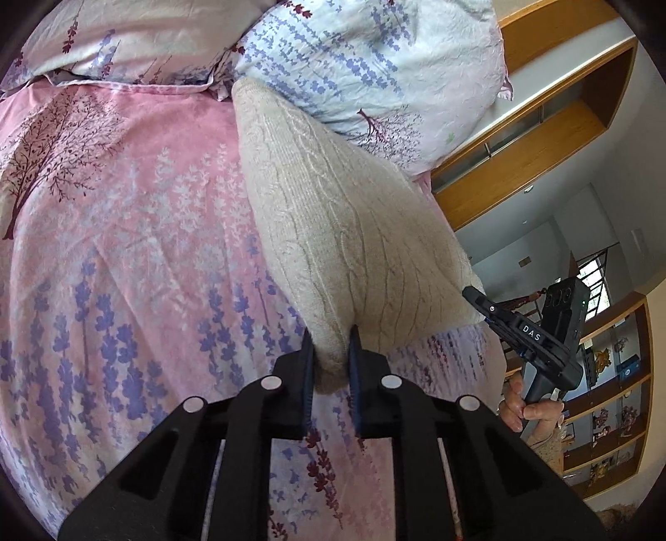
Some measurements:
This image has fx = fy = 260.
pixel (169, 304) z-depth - 9.7 cm
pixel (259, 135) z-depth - 12.6 cm
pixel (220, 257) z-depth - 12.8 cm
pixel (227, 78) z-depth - 17.6 cm
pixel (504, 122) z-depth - 53.7 cm
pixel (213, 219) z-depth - 13.4 cm
